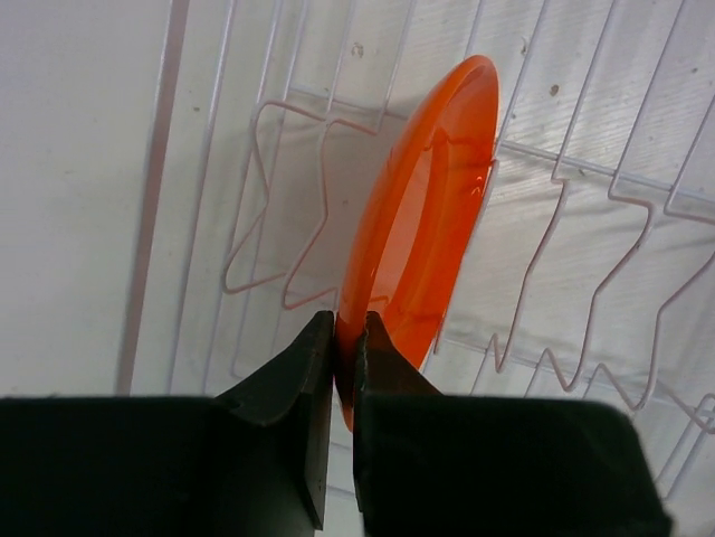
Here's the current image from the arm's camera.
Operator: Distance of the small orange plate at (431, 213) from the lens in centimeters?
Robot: The small orange plate at (431, 213) sits 21.8 centimetres from the camera.
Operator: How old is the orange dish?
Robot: The photo can't show how old the dish is.
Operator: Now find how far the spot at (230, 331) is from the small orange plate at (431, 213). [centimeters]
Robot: distance from the small orange plate at (431, 213) to the spot at (230, 331) is roughly 14.9 centimetres
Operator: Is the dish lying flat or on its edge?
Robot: On its edge
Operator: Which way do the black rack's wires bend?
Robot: The rack is white, not black.
